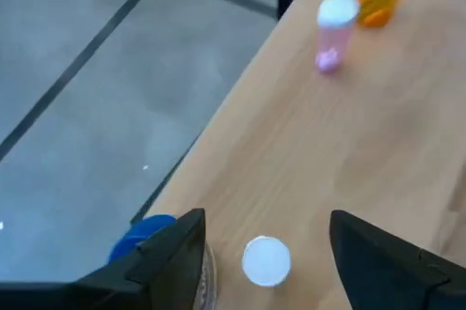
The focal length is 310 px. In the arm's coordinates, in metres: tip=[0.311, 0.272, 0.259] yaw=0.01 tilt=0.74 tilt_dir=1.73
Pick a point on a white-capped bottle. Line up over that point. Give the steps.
White-capped bottle: pixel (265, 260)
Where the gripper would land: (280, 247)
Error right in the image ~ -0.008 m
Error up in the image ~ -0.007 m
Image right, in the arm's axes = (cos(yaw), sin(yaw)) = (cos(0.01), sin(0.01)) = (1.000, 0.010)
Image up, in the arm's axes = (-sin(yaw), cos(yaw)) = (-0.010, 1.000)
Move = error right * image right + error up * image up = -0.008 * (1.000, 0.010) + (-0.007) * (-0.010, 1.000) = (-0.008, -0.007) m
Goal = tip + move = (0.311, 0.272) + (-0.008, -0.007) = (0.303, 0.265) m
Length of the move = sqrt((-0.008)**2 + (-0.007)**2) = 0.011 m
Lined up before the move (within 0.02 m)? 0.011 < 0.02, so yes
